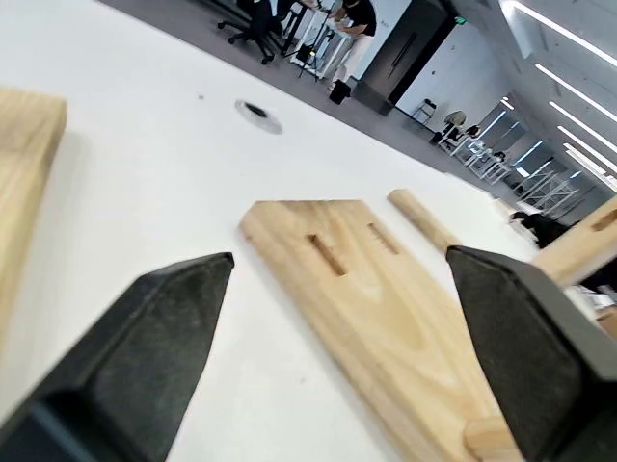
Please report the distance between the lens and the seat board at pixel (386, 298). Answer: About 22.2 centimetres
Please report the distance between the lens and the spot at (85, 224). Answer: About 15.6 centimetres
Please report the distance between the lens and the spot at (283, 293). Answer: About 20.2 centimetres
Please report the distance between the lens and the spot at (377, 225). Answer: About 30.4 centimetres
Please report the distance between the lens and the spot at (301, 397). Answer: About 15.9 centimetres
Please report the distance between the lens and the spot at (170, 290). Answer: About 6.4 centimetres
